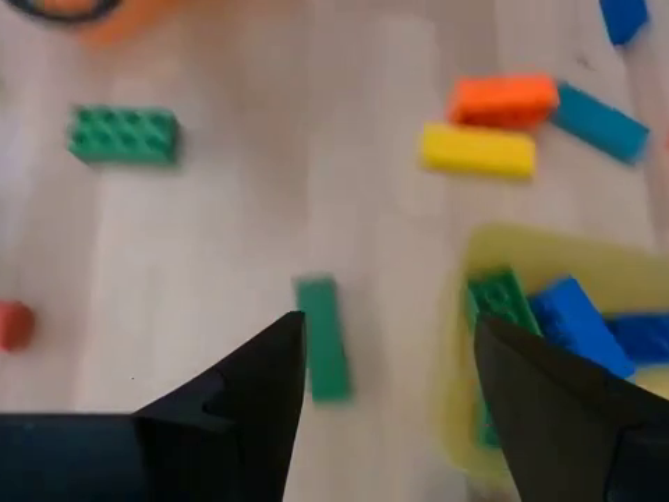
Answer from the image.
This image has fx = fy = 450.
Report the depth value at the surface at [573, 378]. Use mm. About 70 millimetres
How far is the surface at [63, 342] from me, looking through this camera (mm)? About 282 millimetres
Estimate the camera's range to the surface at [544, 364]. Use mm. About 76 millimetres
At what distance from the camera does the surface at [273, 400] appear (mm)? About 72 millimetres
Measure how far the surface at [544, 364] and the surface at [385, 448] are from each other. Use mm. About 218 millimetres
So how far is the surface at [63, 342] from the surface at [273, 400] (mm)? About 267 millimetres
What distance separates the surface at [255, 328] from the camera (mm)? About 286 millimetres
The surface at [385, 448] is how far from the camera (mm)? About 270 millimetres
